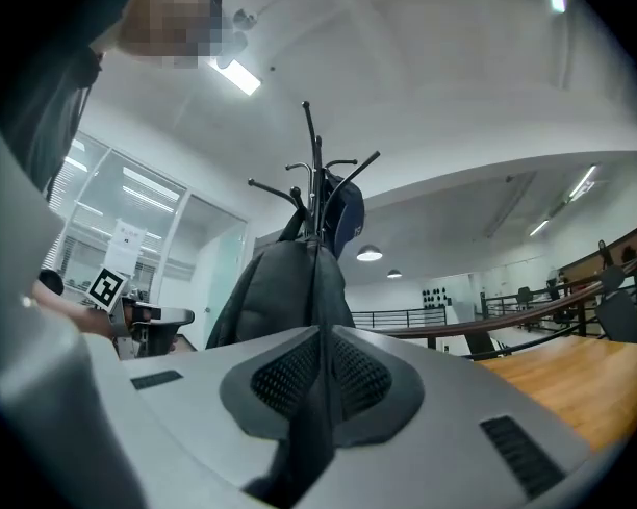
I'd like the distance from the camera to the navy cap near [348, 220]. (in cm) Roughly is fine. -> 38 centimetres
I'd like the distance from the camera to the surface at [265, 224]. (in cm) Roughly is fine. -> 227 centimetres
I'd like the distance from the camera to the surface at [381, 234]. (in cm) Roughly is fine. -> 401 centimetres
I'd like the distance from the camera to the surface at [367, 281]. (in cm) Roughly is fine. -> 613 centimetres
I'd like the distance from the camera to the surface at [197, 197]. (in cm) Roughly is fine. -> 158 centimetres
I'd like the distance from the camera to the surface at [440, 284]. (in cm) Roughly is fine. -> 567 centimetres
